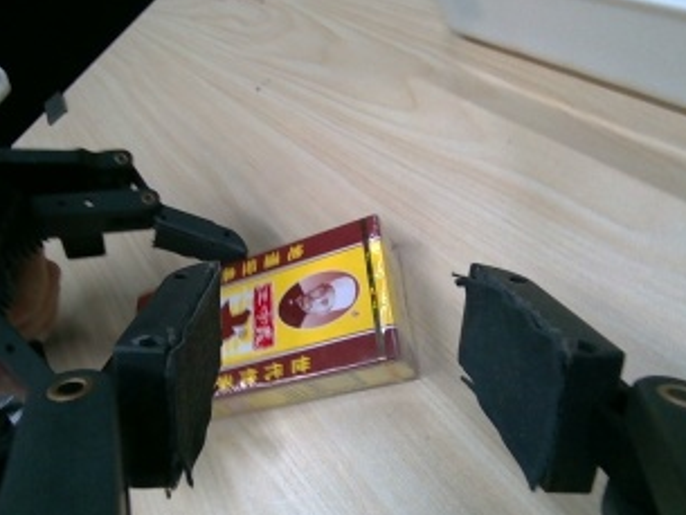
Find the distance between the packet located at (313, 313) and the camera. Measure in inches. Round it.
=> about 7 inches
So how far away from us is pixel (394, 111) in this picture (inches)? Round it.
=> about 10 inches
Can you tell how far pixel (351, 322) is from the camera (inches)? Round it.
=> about 7 inches
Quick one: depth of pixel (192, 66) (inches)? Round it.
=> about 14 inches
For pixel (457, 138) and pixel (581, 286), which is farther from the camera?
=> pixel (457, 138)
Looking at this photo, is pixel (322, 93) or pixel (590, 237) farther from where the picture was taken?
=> pixel (322, 93)
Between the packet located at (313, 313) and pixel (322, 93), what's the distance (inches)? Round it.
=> about 6 inches
